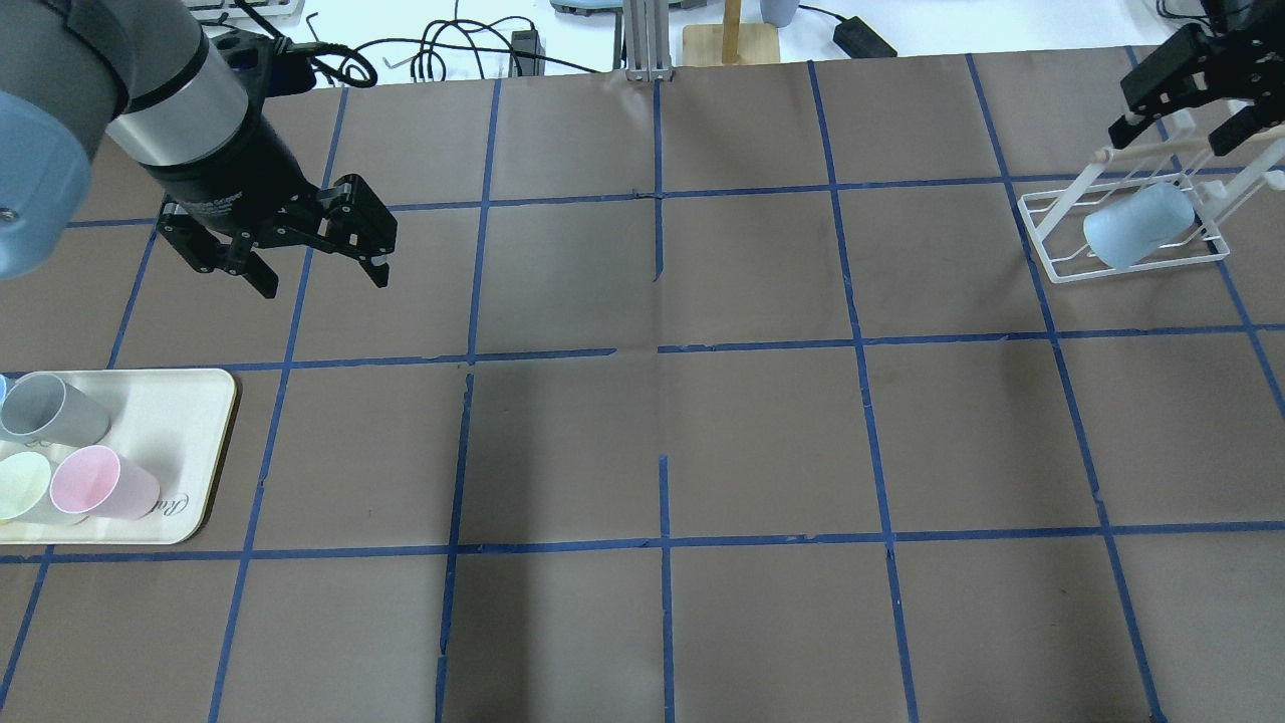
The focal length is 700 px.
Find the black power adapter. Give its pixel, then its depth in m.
(858, 40), 1.156 m
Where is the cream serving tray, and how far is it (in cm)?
(178, 421), 87.5 cm
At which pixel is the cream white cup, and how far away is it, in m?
(26, 478), 0.805 m
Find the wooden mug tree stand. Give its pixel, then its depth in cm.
(732, 41), 114.1 cm
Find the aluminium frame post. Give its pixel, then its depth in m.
(646, 23), 0.973 m
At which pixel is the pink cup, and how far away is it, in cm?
(91, 479), 80.7 cm
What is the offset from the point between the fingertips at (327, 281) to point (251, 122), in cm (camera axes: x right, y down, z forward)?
2.3, -7.7, -15.0
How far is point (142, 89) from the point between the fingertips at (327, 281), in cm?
22.3
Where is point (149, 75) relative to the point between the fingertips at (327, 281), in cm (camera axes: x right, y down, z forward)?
0.7, -7.9, -21.3
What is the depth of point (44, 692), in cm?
75.0
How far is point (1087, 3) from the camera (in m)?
1.19
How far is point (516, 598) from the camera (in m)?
0.77
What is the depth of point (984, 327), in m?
0.87
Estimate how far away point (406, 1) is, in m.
1.29
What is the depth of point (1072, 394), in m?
0.83
